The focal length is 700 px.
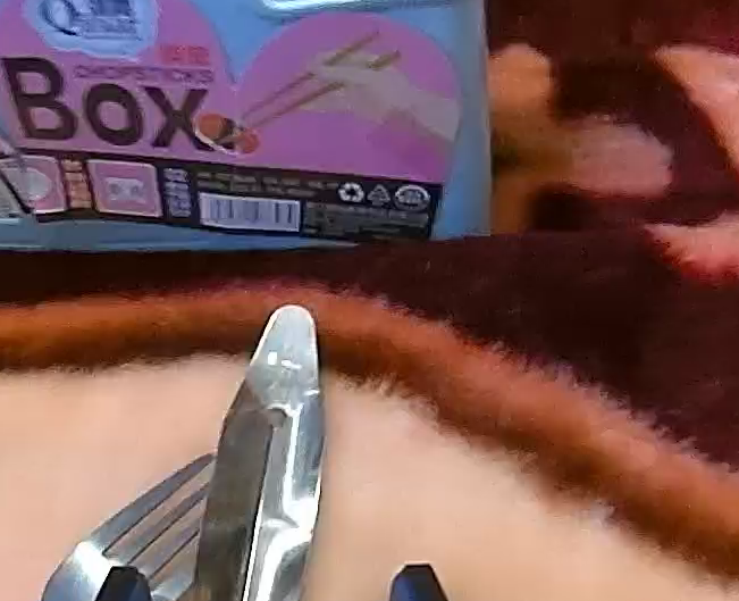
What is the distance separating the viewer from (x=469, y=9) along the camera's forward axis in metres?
0.136

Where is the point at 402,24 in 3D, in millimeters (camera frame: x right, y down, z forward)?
(8, -56, 135)

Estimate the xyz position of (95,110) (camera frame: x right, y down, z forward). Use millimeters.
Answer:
(-64, -48, 155)

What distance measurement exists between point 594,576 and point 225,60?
128mm

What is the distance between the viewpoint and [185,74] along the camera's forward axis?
14.6 cm

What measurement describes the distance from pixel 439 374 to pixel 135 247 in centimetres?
9.8

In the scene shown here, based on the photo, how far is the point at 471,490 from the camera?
0.134 m

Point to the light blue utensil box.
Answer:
(174, 74)

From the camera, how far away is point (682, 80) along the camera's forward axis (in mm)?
213

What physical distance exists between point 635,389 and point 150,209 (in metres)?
0.129

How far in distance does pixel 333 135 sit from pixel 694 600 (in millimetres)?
124

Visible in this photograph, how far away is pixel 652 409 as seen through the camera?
14.0cm

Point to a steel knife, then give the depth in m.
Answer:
(259, 528), 0.131 m

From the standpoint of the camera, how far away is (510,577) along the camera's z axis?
0.122m

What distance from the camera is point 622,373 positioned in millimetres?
146

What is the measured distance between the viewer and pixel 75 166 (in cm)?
17.0

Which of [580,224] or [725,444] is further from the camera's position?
[580,224]

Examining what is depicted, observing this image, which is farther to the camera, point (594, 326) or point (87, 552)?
point (594, 326)

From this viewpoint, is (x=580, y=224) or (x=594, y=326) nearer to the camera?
(x=594, y=326)
